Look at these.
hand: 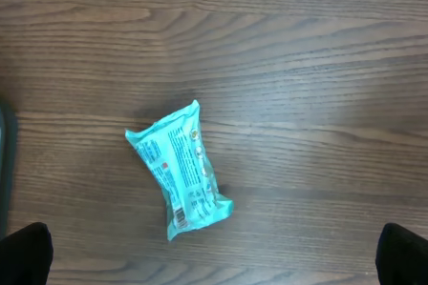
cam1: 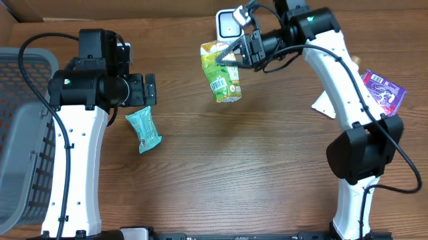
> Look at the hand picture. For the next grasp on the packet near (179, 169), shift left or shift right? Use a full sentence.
Measured against the claw, the packet near (179, 169) lies left.
